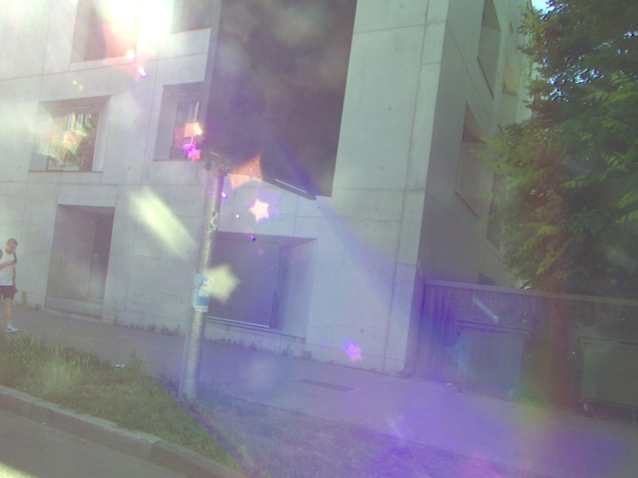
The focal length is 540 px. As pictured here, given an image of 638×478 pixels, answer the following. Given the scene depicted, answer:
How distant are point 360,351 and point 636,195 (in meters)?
5.62

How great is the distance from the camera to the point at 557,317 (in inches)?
399

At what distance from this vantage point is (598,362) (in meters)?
8.87

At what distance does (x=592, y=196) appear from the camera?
26.5 feet

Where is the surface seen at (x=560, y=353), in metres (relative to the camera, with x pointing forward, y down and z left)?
(10.03, 2.03, -4.37)

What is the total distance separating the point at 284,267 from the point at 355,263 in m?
2.01

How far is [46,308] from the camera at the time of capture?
50.0ft

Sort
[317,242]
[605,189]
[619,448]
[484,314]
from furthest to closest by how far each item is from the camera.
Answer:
1. [317,242]
2. [484,314]
3. [605,189]
4. [619,448]

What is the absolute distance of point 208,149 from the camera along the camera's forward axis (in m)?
5.59

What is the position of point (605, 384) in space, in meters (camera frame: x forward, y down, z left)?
(8.80, 2.25, -4.55)

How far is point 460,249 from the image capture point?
14168mm

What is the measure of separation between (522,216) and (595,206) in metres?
0.94

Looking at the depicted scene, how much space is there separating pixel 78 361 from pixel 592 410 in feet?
26.1

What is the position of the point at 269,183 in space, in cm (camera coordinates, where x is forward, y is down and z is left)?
(666, -65, 61)

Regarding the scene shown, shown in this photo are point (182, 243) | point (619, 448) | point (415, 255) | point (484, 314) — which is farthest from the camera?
point (182, 243)

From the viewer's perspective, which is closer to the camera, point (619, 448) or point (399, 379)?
point (619, 448)

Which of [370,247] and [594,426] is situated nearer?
[594,426]

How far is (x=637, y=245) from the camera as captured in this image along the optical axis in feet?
28.8

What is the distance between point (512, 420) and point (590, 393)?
2061mm

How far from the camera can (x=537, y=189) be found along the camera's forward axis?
7.75 meters

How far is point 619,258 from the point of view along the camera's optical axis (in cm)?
735

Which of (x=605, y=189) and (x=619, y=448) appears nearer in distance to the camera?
(x=619, y=448)

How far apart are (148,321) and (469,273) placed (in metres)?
8.82
